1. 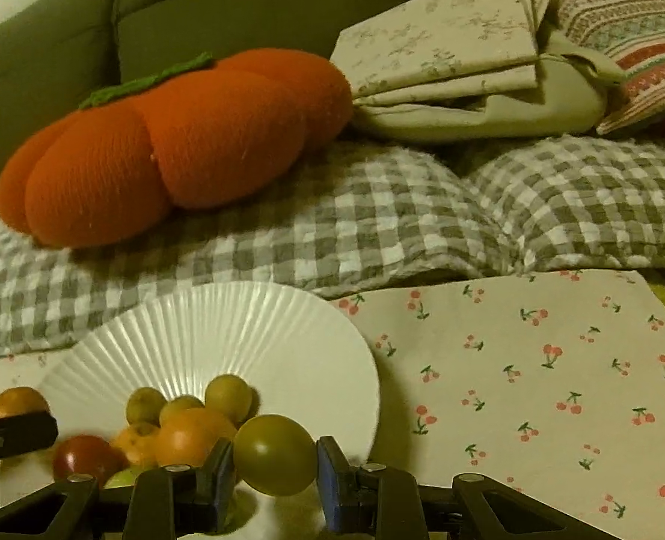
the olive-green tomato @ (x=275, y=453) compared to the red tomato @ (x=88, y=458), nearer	olive-green tomato
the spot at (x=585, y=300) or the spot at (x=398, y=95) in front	spot at (x=585, y=300)
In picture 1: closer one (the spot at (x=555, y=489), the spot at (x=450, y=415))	spot at (x=555, y=489)
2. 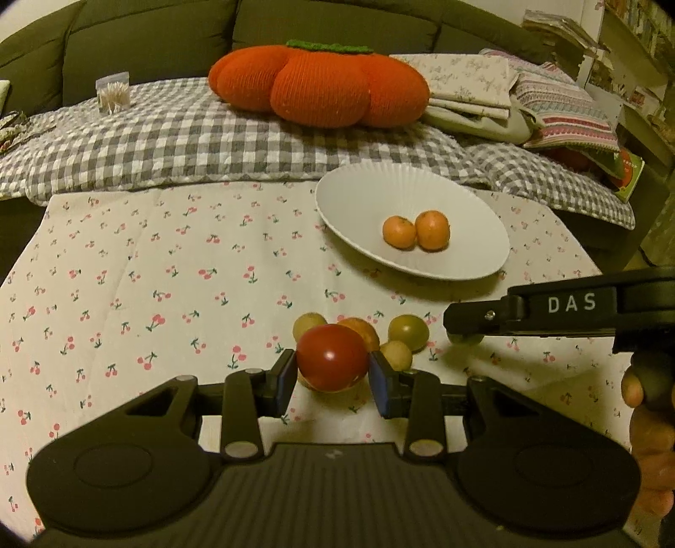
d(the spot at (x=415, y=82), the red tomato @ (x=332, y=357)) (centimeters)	43.6
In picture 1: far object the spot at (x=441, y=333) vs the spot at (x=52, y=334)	spot at (x=52, y=334)
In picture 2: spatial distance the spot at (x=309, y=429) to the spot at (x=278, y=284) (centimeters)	12.7
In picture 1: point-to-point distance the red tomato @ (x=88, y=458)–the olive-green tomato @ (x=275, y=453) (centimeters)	11.3
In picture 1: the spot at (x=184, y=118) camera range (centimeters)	30.7
